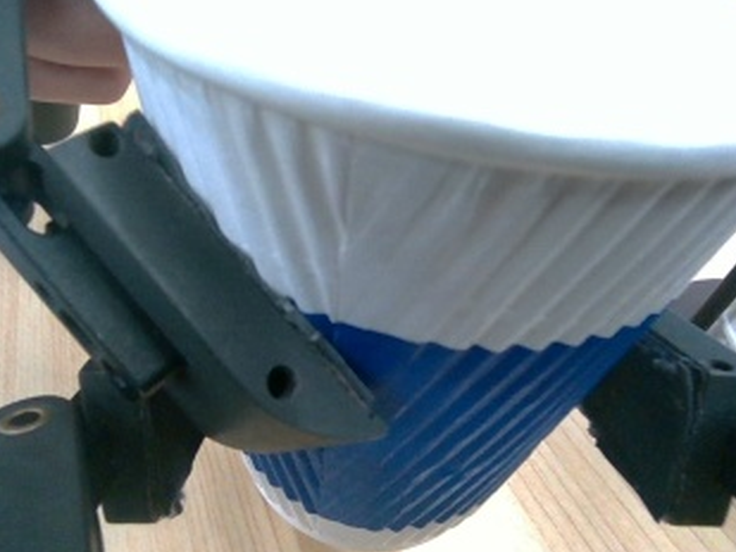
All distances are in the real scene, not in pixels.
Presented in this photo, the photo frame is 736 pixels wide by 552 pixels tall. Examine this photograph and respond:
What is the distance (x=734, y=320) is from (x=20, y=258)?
20.5cm

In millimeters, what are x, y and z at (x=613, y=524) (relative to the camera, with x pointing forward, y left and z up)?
(159, -74, -75)

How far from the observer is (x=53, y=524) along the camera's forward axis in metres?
0.046

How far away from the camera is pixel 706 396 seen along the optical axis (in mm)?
70

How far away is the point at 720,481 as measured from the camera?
0.242ft

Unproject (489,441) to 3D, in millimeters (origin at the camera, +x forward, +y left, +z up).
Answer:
(66, -15, -21)

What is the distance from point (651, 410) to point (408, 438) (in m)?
0.039

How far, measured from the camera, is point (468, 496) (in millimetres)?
78

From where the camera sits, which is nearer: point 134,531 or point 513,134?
point 513,134

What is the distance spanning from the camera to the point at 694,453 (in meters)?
0.072

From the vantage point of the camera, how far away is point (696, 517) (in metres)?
0.076

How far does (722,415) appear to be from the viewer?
2.78 inches

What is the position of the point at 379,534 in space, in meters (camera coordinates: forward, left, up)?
(0.081, -0.002, -0.041)

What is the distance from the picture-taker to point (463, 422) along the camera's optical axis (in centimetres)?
6.2

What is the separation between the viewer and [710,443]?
0.072 m

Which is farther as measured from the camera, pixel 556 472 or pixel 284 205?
pixel 556 472

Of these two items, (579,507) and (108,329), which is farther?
(579,507)

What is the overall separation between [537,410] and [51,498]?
2.14 inches

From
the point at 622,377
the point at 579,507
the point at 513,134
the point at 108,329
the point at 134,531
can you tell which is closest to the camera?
the point at 513,134

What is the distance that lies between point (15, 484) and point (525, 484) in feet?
0.489

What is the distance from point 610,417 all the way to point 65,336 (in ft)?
0.576

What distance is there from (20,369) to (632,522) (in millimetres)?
202

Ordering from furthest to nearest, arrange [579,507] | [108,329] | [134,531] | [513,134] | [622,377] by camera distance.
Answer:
1. [579,507]
2. [134,531]
3. [622,377]
4. [108,329]
5. [513,134]
